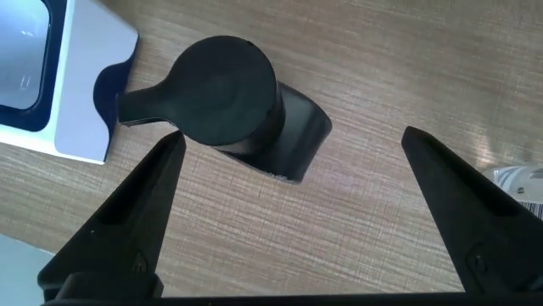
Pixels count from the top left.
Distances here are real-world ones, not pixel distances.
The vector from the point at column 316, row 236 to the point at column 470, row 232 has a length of twelve centimetres.
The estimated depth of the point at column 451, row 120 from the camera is nineteen centimetres.
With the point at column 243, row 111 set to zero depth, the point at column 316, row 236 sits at thirteen centimetres.
